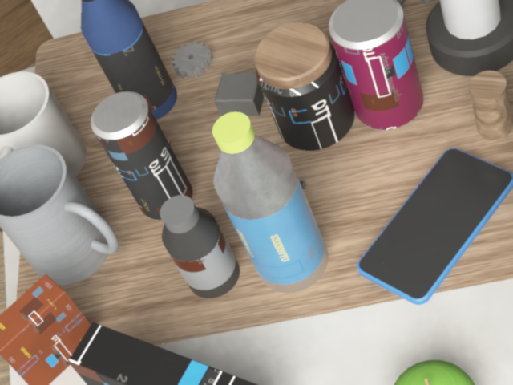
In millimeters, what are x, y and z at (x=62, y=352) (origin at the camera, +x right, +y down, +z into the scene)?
(-170, 140, 1041)

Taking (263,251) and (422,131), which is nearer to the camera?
(263,251)

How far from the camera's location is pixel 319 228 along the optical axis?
1071 mm

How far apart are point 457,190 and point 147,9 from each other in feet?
2.425

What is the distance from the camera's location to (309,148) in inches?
43.91

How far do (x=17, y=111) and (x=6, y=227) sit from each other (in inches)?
7.42

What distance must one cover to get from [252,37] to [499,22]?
262mm

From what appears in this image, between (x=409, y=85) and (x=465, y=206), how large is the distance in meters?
0.125

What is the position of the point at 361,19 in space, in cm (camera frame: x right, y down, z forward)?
(9.2, -15.0, 103.6)

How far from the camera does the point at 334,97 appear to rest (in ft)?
3.530

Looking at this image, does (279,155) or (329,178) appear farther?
(329,178)

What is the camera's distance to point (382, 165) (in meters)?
1.093

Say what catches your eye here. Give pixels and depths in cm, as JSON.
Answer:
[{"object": "gear", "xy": [192, 60], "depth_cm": 122.1}, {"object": "mug", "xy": [58, 223], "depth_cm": 104.5}]

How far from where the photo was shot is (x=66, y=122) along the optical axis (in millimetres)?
1160

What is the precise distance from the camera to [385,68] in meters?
1.043

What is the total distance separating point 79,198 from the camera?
106.3 centimetres

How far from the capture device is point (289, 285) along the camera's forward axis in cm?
103.0

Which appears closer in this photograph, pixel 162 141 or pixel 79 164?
pixel 162 141
